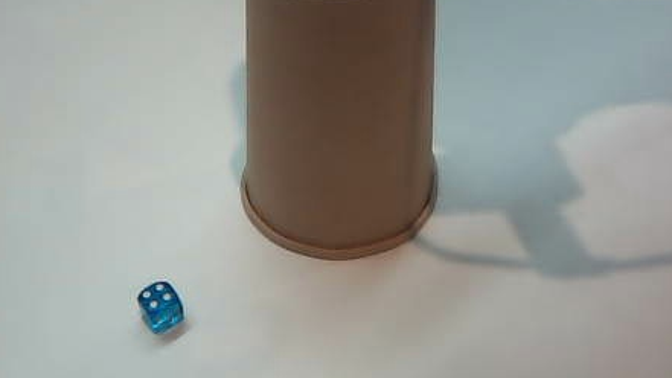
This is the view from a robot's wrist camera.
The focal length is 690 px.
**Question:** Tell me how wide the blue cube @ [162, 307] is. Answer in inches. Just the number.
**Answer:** 0.5

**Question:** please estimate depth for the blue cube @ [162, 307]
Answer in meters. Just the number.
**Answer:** 0.219

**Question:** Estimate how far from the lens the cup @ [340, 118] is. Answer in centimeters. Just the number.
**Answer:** 20.3

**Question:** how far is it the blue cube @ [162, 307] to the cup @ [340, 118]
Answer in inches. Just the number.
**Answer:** 3.2

